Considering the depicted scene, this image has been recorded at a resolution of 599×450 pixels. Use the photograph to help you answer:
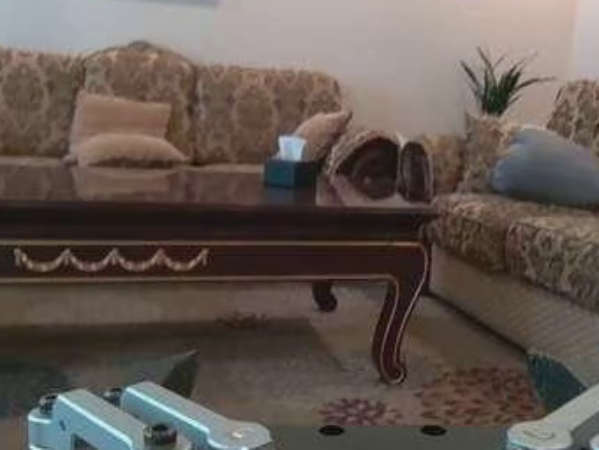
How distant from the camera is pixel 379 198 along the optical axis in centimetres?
204.0

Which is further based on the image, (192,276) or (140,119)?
(140,119)

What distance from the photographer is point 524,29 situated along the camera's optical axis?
13.721ft

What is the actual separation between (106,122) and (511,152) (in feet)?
6.230

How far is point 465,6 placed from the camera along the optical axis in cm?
407.3

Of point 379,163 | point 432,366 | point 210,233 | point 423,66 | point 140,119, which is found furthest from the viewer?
point 423,66

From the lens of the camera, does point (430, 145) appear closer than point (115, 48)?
Yes

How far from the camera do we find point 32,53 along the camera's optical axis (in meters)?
3.368

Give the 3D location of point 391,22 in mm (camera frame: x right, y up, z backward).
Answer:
(541, 1184, -3983)

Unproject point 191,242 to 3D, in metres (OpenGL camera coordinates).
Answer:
(-0.271, -0.044, -1.760)

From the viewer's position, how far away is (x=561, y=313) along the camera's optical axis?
1987mm

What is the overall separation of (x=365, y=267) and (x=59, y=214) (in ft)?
2.606

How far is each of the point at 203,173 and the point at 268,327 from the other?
57.6cm

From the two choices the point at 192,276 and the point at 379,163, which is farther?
the point at 379,163

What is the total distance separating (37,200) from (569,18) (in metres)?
3.710

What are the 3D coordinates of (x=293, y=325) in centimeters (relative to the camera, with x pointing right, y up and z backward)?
(-2.0, -35.3, -245.3)

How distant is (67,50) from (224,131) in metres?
0.935

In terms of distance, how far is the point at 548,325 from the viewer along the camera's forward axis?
6.727 ft

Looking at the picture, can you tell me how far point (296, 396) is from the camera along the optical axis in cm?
186.5

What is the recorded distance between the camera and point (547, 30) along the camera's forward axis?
4217 millimetres

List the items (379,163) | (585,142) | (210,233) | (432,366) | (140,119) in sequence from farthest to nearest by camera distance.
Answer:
1. (140,119)
2. (379,163)
3. (585,142)
4. (432,366)
5. (210,233)

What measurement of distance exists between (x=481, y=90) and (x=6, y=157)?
2584 mm

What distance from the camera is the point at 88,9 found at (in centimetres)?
360.3
